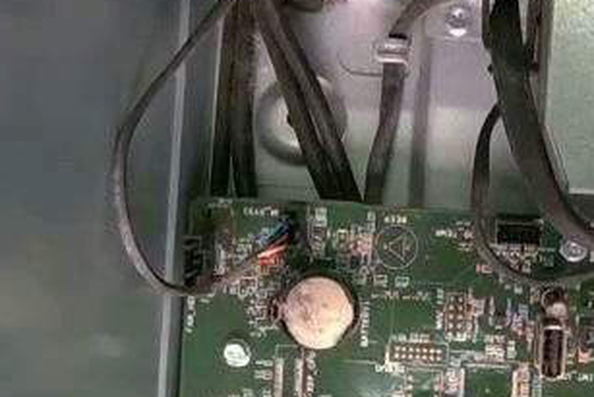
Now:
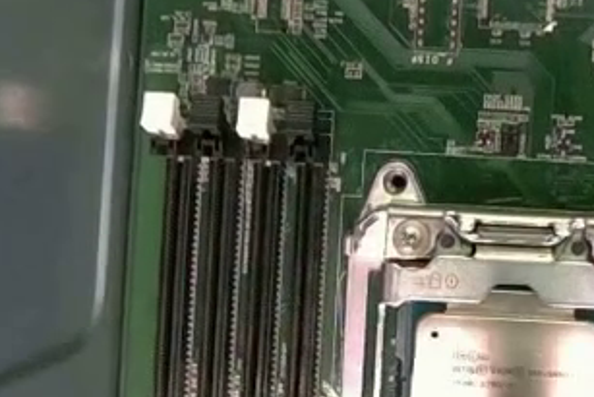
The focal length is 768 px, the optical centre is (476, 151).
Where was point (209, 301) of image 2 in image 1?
out of view
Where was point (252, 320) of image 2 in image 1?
out of view
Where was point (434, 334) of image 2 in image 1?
out of view
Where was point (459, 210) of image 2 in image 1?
out of view
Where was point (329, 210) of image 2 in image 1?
out of view
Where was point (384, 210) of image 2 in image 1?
out of view
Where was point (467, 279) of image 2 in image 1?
out of view
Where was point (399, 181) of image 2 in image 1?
out of view
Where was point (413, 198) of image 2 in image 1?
out of view
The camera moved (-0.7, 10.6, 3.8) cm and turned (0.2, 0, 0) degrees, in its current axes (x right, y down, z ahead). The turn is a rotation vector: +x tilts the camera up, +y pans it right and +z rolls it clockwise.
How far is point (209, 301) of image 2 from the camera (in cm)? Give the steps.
Same point in image 1: out of view, so can't triangulate
Estimated depth: about 17.6 cm
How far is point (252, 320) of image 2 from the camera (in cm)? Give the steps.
Same point in image 1: out of view, so can't triangulate
Estimated depth: about 17.6 cm
